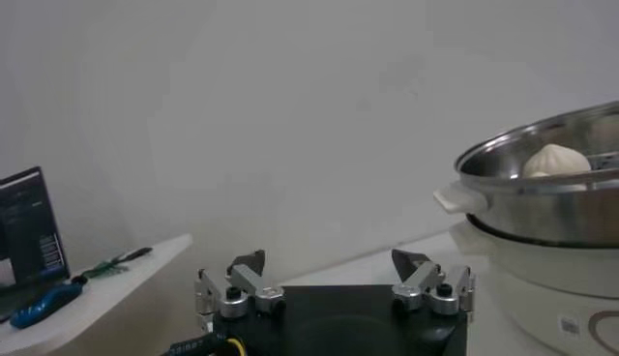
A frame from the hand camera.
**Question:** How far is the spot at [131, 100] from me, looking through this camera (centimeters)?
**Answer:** 76.0cm

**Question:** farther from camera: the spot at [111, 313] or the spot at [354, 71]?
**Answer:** The spot at [111, 313]

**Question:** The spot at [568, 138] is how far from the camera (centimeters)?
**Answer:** 47.6cm

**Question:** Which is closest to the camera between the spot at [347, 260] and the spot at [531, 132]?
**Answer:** The spot at [531, 132]

